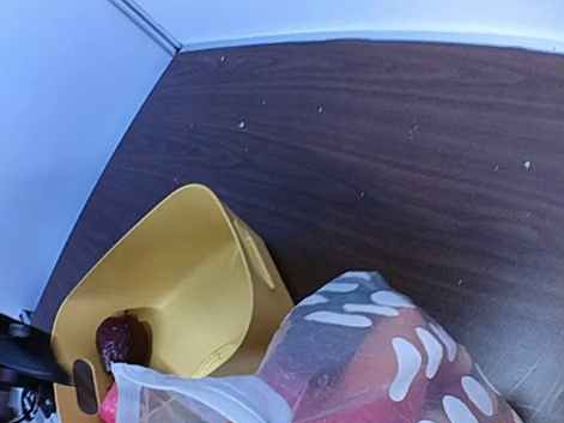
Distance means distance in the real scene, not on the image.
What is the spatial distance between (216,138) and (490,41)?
16.91 inches

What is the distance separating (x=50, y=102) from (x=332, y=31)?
1.970 feet

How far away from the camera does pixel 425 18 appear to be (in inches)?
18.97

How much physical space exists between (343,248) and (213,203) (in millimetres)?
146

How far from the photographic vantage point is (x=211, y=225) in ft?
1.550

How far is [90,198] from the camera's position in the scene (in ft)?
2.658

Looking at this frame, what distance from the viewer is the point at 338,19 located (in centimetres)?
57.6

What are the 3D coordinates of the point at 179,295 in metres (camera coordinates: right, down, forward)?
(-0.138, 0.112, 0.526)

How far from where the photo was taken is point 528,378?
27.3 cm

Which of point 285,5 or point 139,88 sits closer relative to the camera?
point 285,5

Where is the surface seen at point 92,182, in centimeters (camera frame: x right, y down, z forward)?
(-44.1, -7.0, 87.9)

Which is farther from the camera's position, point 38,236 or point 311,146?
point 38,236

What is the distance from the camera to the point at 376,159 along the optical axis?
0.452 meters

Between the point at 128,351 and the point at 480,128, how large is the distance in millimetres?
496

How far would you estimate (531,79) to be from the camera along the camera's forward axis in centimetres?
38.2

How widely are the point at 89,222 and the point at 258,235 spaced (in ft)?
1.542

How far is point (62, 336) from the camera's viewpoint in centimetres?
47.2

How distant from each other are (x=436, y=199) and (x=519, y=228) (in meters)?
0.091

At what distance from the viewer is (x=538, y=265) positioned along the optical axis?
1.012 feet

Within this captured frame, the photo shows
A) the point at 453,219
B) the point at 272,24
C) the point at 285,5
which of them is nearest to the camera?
the point at 453,219

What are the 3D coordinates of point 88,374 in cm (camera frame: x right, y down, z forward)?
(-25.8, 21.5, 46.8)

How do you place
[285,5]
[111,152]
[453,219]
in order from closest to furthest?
1. [453,219]
2. [285,5]
3. [111,152]

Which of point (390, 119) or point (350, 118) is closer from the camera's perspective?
point (390, 119)
